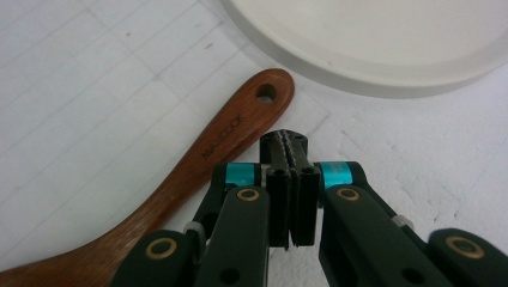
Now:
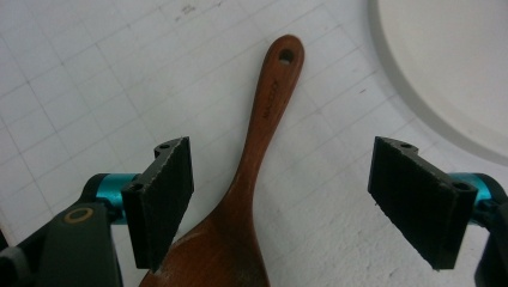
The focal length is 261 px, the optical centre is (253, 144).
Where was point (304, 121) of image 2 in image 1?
[141, 91]
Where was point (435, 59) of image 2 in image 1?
out of view
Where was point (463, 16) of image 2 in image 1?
out of view
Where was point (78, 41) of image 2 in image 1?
out of view
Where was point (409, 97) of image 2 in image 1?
[260, 41]
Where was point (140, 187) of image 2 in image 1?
on the gripper
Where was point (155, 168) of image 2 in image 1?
on the gripper
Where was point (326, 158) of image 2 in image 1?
[171, 129]
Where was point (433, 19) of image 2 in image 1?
out of view
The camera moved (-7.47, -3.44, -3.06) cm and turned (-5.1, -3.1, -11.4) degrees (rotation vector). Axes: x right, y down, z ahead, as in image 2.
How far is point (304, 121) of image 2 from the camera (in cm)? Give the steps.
In image 1: (141, 91)
Lens distortion: small
With the camera's turn undone = (141, 91) rotated by (5.1, 3.1, 11.4) degrees = (170, 48)
Disparity in x = 170 − 304 = -134 px
Pixels from centre = 170 − 253 = -83 px
Depth = (focal length × move right − pixels from centre × move ahead) / disparity = (261 × (-7.47) − (-83) × (-3.06)) / (-134) = (-1949.67 − 253.98) / (-134) = -2203.65 / (-134) = 16.4 cm
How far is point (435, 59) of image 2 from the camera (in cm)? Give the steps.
In image 1: out of view, so can't triangulate
Depth ≈ 15.5 cm
